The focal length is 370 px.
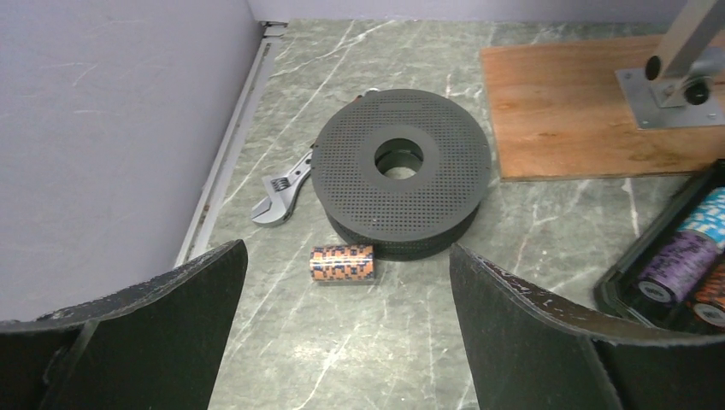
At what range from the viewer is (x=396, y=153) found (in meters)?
0.450

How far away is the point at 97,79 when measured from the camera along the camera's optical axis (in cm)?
36.2

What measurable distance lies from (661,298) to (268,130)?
1.651 ft

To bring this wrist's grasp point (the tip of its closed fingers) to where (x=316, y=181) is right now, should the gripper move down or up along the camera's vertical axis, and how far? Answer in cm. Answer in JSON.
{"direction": "up", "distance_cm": 4.6}

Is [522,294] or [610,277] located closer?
[522,294]

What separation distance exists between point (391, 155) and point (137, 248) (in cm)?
32.2

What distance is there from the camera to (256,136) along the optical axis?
533mm

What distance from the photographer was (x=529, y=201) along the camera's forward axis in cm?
44.1

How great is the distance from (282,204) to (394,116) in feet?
0.572

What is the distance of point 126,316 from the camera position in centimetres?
7.4

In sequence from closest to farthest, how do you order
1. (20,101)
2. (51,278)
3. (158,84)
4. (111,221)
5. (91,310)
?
(91,310)
(20,101)
(51,278)
(111,221)
(158,84)

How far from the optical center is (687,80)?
1.373 ft

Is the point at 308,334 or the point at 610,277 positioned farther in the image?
the point at 308,334

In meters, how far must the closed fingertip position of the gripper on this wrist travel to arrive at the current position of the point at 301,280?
0.297

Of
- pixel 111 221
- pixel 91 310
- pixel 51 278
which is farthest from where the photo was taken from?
pixel 111 221

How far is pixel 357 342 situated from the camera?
39.4 centimetres

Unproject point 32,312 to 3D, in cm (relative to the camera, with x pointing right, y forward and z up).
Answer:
(-29.1, 32.4, -9.3)

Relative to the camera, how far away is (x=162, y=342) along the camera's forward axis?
0.087m

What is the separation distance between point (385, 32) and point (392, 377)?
19.98 inches

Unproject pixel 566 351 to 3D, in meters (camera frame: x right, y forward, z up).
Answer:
(0.037, 0.065, -0.026)

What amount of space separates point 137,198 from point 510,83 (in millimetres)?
500

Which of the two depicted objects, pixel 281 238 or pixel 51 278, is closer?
pixel 51 278

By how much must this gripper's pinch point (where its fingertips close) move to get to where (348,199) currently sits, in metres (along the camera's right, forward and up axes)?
(-0.008, 0.245, 0.026)

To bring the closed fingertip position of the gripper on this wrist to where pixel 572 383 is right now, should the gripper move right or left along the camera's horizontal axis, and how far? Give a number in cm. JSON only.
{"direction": "right", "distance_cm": 4.3}

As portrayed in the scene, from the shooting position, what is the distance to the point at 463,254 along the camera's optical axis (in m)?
0.131

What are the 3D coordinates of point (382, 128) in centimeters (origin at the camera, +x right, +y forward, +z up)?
(2.5, 43.2, 9.2)

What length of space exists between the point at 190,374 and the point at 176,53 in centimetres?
47.5
